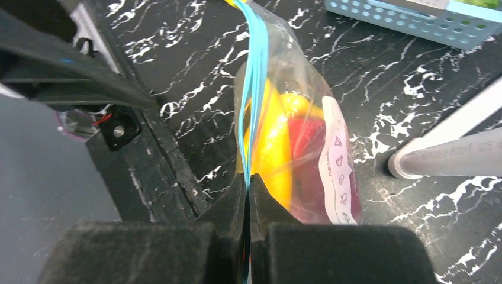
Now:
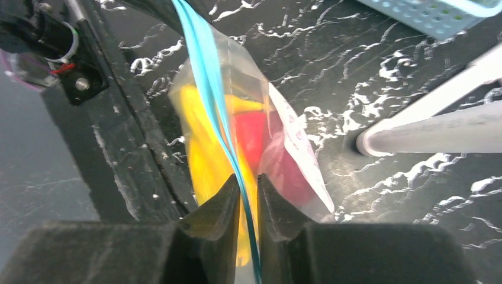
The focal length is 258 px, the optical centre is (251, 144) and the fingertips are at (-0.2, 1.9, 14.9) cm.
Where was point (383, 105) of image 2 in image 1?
[412, 123]
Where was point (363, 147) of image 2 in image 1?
[396, 169]
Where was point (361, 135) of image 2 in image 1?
[393, 157]
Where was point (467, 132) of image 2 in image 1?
[497, 155]
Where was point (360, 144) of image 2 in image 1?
[392, 166]
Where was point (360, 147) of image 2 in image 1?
[393, 169]
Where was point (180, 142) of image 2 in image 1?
[209, 178]
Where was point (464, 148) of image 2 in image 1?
[498, 171]
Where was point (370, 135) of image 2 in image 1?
[402, 157]
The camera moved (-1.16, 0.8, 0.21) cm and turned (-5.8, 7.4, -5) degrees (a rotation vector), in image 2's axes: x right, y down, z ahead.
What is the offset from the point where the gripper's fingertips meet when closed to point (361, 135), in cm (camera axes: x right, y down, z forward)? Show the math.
Same point in image 1: (393, 157)
Lens distortion: small
Without the rotation = (393, 157) rotated by (5.8, -7.4, 5) degrees = (352, 141)
Shift in x = 352 - 361 = -9 px, too small to triangulate
Depth ~ 30.9 cm
Right of the camera = (x - centre x) * depth / focal length = (361 - 251) * 30.9 / 258 = 13.2 cm
Down from the camera = (y - centre y) * depth / focal length = (135 - 144) * 30.9 / 258 = -1.1 cm
From the fingertips = (right, down, depth) - fingertips = (13.2, -1.1, 30.9) - (-0.2, 1.9, 14.9) = (13.4, -3.0, 16.0) cm
Is that point where the fingertips would close? no
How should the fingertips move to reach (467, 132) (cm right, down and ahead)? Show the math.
Same point in image 1: (497, 155)
Lens distortion: small
Without the rotation = (497, 155) rotated by (5.8, -7.4, 5) degrees = (439, 147)
Shift in x = 439 - 467 = -28 px
Pixels from centre = 439 - 251 = 188 px
Depth = (focal length * move right - pixels from centre * move ahead) / shift = (258 * (-1.16) - 188 * 0.21) / (-28) = (-299.28 - 39.48) / (-28) = -338.76 / (-28) = 12.1 cm
Right of the camera ~ 10.3 cm
Down from the camera ~ -0.6 cm
From the fingertips = (right, down, depth) - fingertips = (10.3, -0.6, 12.1) - (-0.2, 1.9, 14.9) = (10.5, -2.5, -2.8) cm
Is that point where the fingertips would close? no
